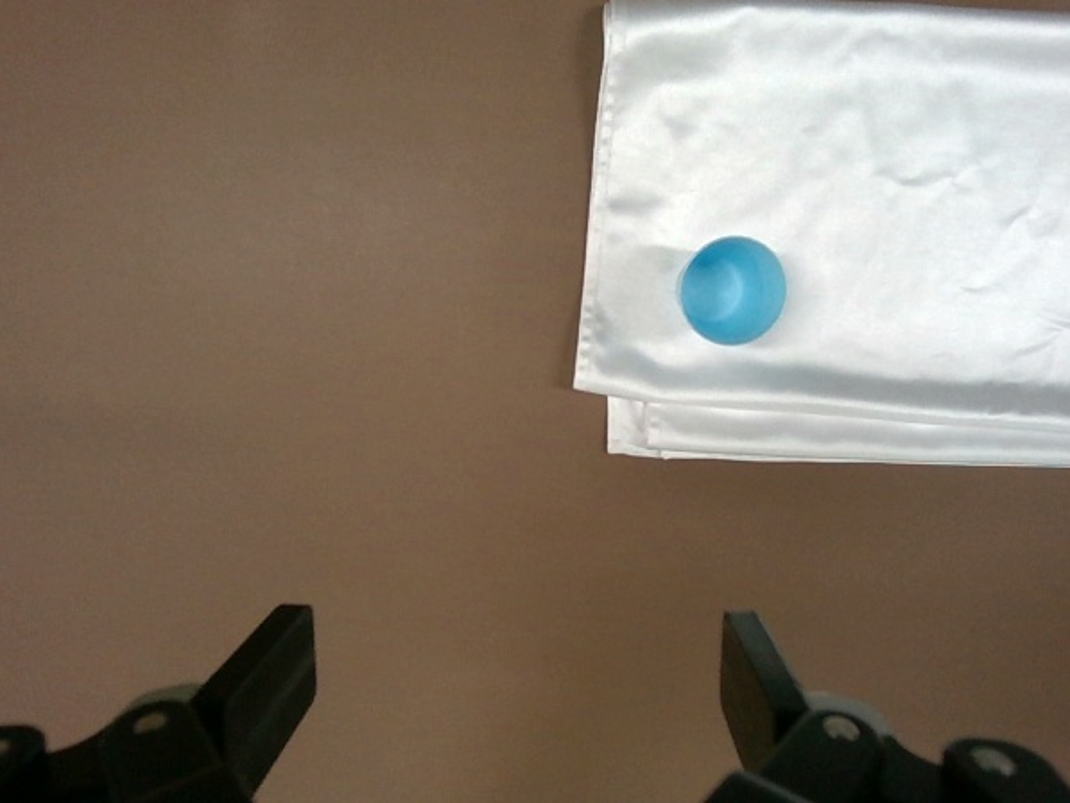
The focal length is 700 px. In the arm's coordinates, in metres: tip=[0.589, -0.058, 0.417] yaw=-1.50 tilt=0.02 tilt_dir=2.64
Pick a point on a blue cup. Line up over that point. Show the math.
Blue cup: at (733, 287)
Where the gripper would land: (557, 401)
Gap right in the image: about 0.129 m
Gap up in the image: about 0.091 m
Image right, in the arm's axes = (cos(yaw), sin(yaw)) = (cos(-1.50), sin(-1.50)) = (0.071, -0.997)
Image up, in the arm's axes = (-sin(yaw), cos(yaw)) = (0.997, 0.071)
Move = gap right * image right + gap up * image up = 0.129 * (0.071, -0.997) + 0.091 * (0.997, 0.071) = (0.100, -0.122) m
Goal = tip + move = (0.589, -0.058) + (0.100, -0.122) = (0.689, -0.180) m
Distance to move = sqrt(0.100^2 + (-0.122)^2) = 0.158 m
Already lined up (within 0.02 m)? 0.158 >= 0.02, so no
